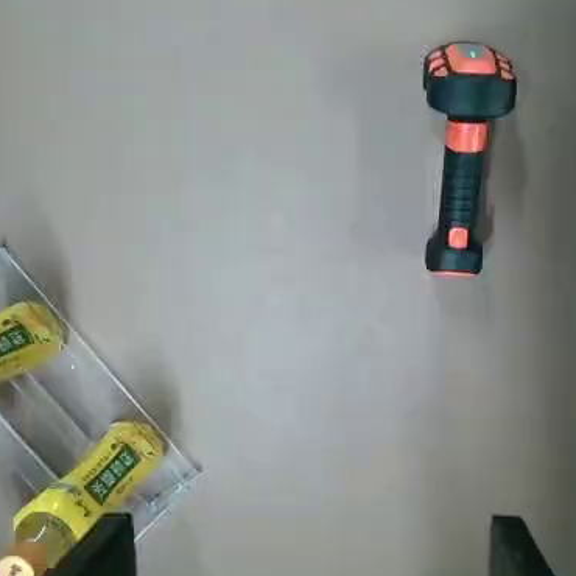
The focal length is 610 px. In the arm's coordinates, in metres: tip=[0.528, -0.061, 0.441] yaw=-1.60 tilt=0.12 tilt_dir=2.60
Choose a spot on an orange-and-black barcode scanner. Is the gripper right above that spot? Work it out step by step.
Orange-and-black barcode scanner: at (467, 78)
Where the gripper would land: (372, 277)
Offset right in the picture ≈ 0.073 m
Offset up in the picture ≈ 0.163 m
Picture right, in the arm's axes = (cos(yaw), sin(yaw)) = (cos(-1.60), sin(-1.60)) = (-0.029, -1.000)
Picture up, in the arm's axes = (-sin(yaw), cos(yaw)) = (1.000, -0.029)
Move = offset right * picture right + offset up * picture up = 0.073 * (-0.029, -1.000) + 0.163 * (1.000, -0.029) = (0.161, -0.078) m
Goal = tip + move = (0.528, -0.061) + (0.161, -0.078) = (0.689, -0.139) m
Distance to move = sqrt(0.161^2 + (-0.078)^2) = 0.179 m
Lined up (within 0.02 m)? 0.179 >= 0.02, so no
